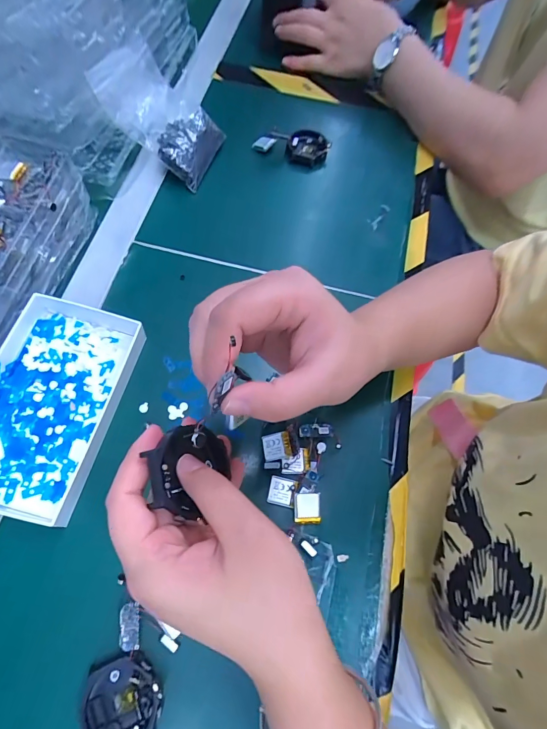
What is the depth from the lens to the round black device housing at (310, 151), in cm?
42.6
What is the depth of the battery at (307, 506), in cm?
28.0
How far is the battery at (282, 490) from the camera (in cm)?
28.4
